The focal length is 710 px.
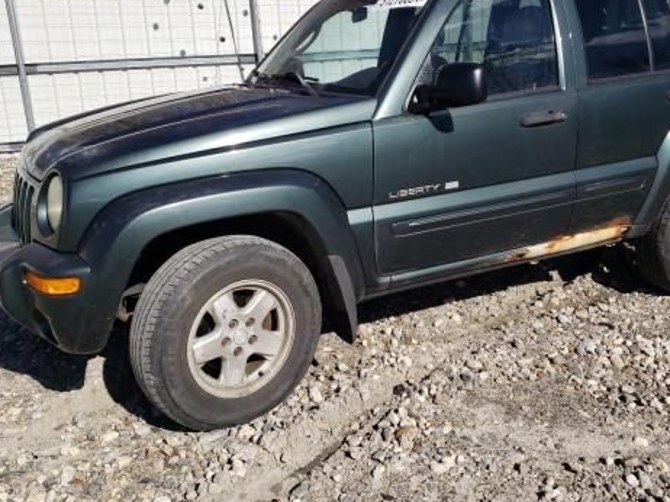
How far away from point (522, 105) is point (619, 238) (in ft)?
3.64

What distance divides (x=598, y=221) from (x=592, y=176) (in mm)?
290

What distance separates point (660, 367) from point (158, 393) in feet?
7.85

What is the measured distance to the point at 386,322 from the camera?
4.18 metres

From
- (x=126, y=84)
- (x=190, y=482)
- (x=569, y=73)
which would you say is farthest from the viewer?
(x=126, y=84)

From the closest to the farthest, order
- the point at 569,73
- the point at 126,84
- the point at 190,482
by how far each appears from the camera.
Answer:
the point at 190,482 < the point at 569,73 < the point at 126,84

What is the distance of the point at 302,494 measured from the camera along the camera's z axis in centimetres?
277

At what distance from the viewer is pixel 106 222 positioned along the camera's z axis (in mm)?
2843

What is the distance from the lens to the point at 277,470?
9.70ft

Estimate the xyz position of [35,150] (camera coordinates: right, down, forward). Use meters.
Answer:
(-1.46, -0.50, 3.53)

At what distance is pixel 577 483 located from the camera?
2.70m

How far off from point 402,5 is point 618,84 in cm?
122

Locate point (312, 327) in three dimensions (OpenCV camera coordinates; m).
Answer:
(-0.10, 0.34, 3.26)

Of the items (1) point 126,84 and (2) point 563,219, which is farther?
(1) point 126,84

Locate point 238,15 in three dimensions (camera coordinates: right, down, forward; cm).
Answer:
(-131, -321, 961)

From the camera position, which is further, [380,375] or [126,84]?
[126,84]

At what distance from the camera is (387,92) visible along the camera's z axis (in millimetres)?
3214

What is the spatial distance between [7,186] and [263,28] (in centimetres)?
394

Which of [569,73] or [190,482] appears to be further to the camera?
[569,73]

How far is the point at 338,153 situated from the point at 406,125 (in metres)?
0.35

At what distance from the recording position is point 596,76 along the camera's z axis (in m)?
3.59

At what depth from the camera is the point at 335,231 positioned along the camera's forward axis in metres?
3.16

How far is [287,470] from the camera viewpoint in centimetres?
295
